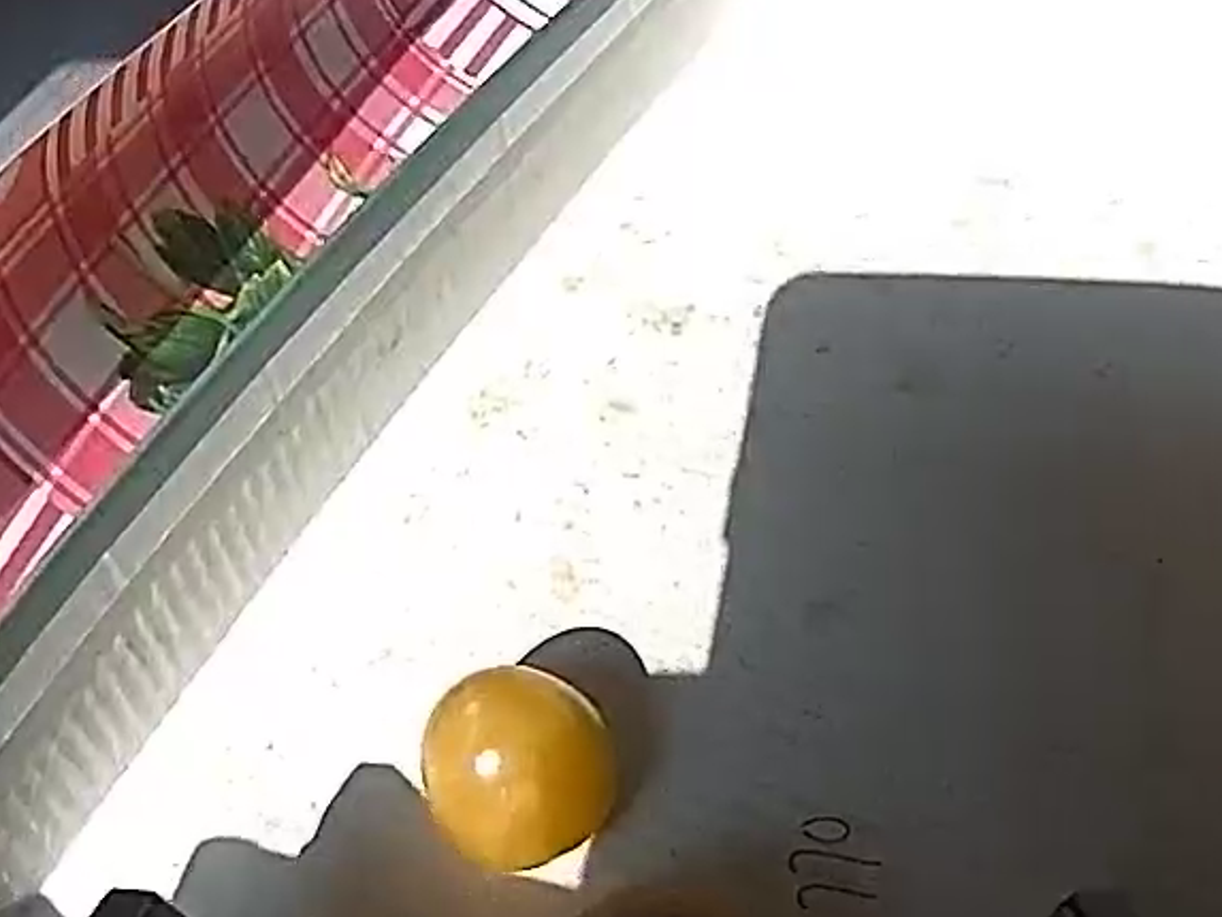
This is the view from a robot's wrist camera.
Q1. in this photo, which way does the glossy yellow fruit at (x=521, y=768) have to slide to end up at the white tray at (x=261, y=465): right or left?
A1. left

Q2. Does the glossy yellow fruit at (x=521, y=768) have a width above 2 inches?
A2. nope

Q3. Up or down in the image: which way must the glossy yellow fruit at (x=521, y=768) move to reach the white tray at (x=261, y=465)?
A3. up

